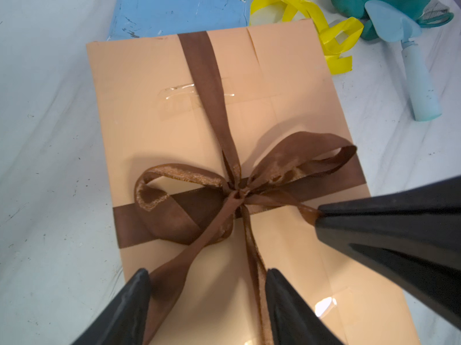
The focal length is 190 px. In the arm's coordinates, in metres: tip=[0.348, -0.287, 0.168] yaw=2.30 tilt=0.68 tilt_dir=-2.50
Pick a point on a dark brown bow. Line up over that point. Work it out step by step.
Dark brown bow: pixel (238, 194)
Going straight down, the gripper lands at: (209, 272)
Error right in the picture: about 0.016 m
Error up in the picture: about 0.039 m
Picture right, in the arm's axes = (cos(yaw), sin(yaw)) = (cos(2.30), sin(2.30)) = (-0.666, 0.746)
Picture up, in the arm's axes = (-sin(yaw), cos(yaw)) = (-0.746, -0.666)
Move = error right * picture right + error up * picture up = 0.016 * (-0.666, 0.746) + 0.039 * (-0.746, -0.666) = (-0.040, -0.014) m
Goal = tip + move = (0.348, -0.287) + (-0.040, -0.014) = (0.308, -0.301) m
Distance to move = sqrt((-0.040)^2 + (-0.014)^2) = 0.042 m
Lined up before the move (within 0.02 m)? 0.042 >= 0.02, so no
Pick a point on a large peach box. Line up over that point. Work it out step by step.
Large peach box: pixel (147, 120)
Going straight down, the gripper lands at: (209, 272)
Error right in the picture: about -0.037 m
Error up in the picture: about 0.081 m
Picture right, in the arm's axes = (cos(yaw), sin(yaw)) = (cos(2.30), sin(2.30)) = (-0.666, 0.746)
Picture up, in the arm's axes = (-sin(yaw), cos(yaw)) = (-0.746, -0.666)
Move = error right * picture right + error up * picture up = -0.037 * (-0.666, 0.746) + 0.081 * (-0.746, -0.666) = (-0.036, -0.082) m
Goal = tip + move = (0.348, -0.287) + (-0.036, -0.082) = (0.312, -0.369) m
Distance to move = sqrt((-0.036)^2 + (-0.082)^2) = 0.090 m
Lined up before the move (within 0.02 m)? 0.090 >= 0.02, so no
